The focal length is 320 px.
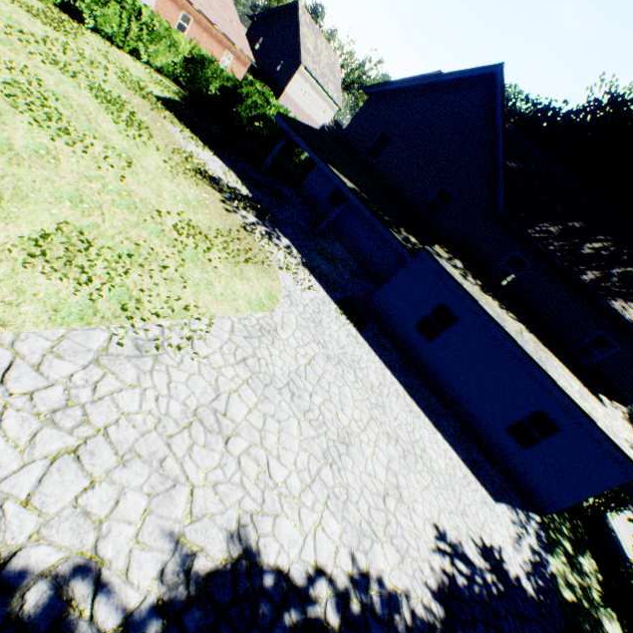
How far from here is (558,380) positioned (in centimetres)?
1114

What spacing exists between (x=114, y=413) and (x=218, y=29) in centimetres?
3832

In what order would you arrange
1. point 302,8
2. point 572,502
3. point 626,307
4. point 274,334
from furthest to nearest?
point 302,8 > point 626,307 > point 572,502 > point 274,334

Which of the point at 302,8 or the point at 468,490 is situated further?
the point at 302,8

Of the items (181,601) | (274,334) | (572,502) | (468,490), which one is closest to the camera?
(181,601)

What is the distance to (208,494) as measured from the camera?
4.14 m

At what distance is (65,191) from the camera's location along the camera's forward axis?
6165 millimetres

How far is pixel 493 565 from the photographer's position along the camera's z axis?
7346 millimetres

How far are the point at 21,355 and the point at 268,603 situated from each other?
163 inches

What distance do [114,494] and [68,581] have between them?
0.76m

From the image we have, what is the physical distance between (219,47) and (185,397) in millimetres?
38503

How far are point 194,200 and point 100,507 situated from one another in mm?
8598

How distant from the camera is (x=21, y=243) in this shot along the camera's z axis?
470 cm

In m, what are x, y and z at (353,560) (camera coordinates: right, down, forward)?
(0.57, 3.76, 4.92)

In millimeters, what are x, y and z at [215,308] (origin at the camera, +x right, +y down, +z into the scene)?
(-2162, -173, 6859)

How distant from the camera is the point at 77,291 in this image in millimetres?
4853

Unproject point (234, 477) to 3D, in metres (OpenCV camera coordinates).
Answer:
(-1.16, 2.29, 4.53)

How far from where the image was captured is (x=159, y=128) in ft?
39.2

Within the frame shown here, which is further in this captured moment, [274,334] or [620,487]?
[620,487]

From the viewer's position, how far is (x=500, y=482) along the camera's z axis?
1091 cm

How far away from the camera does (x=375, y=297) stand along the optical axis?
14.0 meters

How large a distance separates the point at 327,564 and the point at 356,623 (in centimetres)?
74
